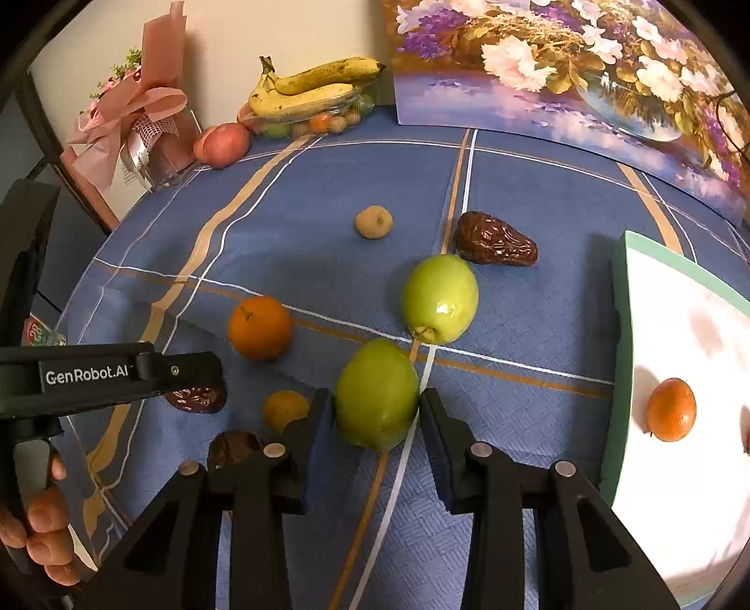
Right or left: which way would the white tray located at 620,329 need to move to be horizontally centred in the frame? left
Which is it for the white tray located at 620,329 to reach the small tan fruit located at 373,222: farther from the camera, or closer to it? farther
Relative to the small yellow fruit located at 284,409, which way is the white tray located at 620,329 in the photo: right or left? right
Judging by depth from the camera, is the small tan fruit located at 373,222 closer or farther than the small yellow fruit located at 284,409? farther
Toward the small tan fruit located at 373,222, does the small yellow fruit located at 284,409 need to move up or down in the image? up
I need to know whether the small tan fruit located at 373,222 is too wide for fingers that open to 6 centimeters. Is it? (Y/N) N
